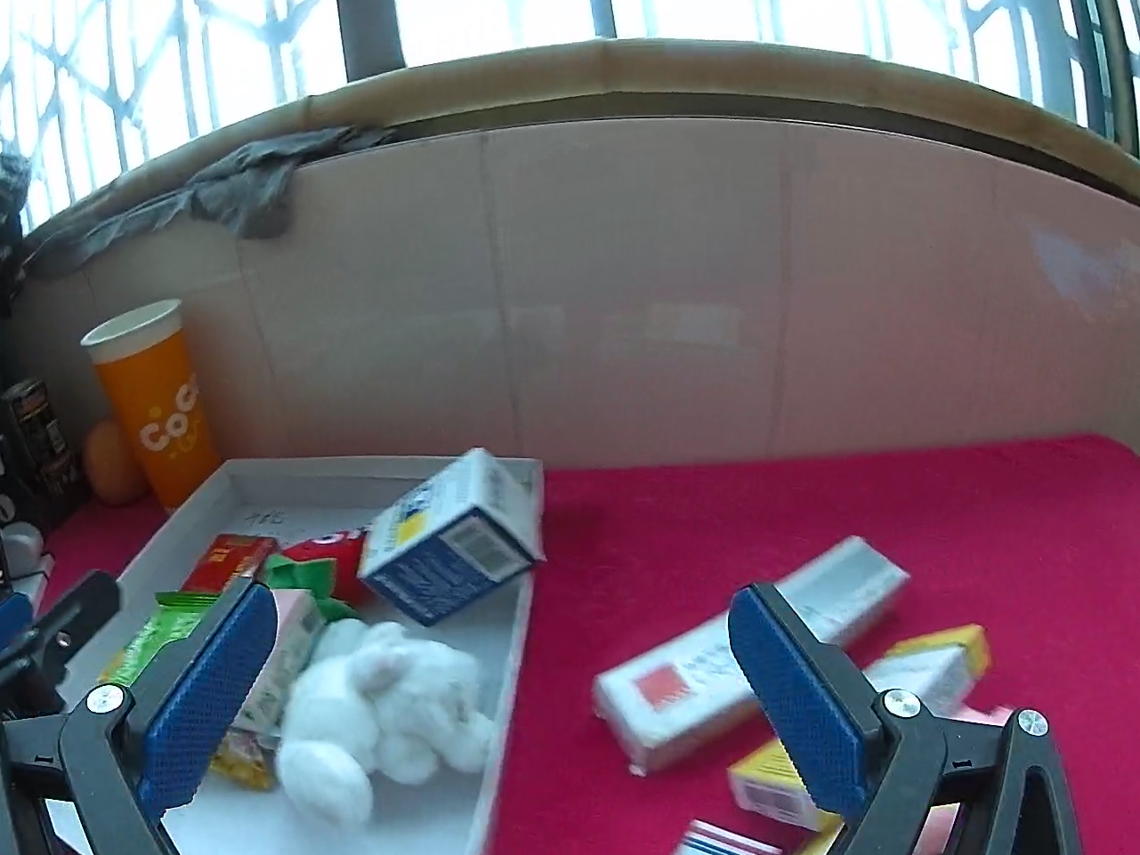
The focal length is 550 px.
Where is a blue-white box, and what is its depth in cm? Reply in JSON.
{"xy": [461, 533], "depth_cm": 25.5}
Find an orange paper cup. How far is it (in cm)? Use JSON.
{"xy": [140, 356], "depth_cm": 32.9}
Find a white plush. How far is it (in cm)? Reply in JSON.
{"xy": [386, 702], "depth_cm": 19.5}
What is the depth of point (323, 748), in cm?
17.3
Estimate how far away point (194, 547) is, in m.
0.35
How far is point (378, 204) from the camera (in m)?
0.34
